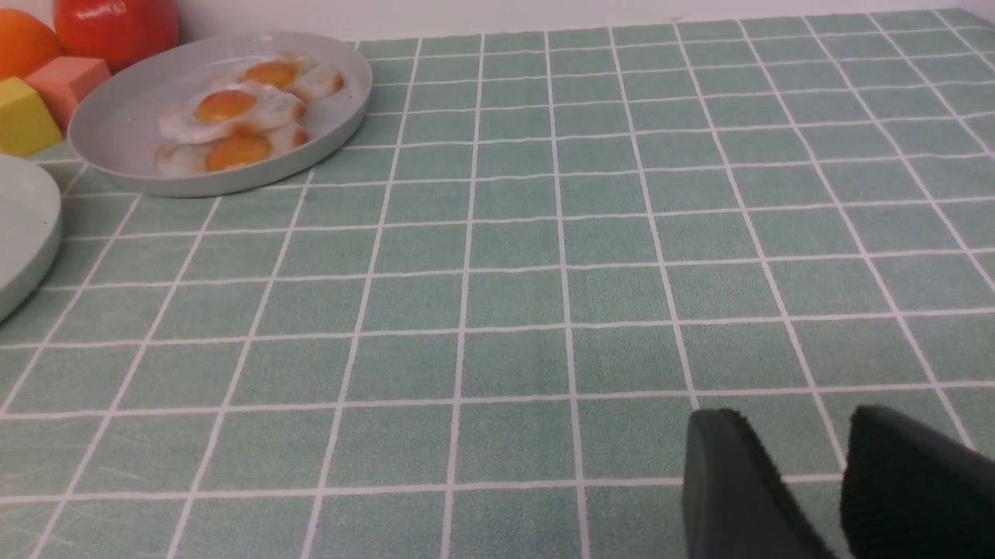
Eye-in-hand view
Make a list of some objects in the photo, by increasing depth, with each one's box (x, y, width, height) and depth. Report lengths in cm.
white plate: [0, 155, 61, 168], 39.0 cm
fried egg: [155, 123, 154, 54], 42.4 cm
fried egg: [159, 82, 147, 62], 43.6 cm
yellow block: [0, 78, 62, 79], 44.0 cm
orange block: [25, 57, 85, 77], 44.5 cm
gray plate: [67, 32, 305, 165], 45.4 cm
fried egg: [213, 54, 131, 48], 48.7 cm

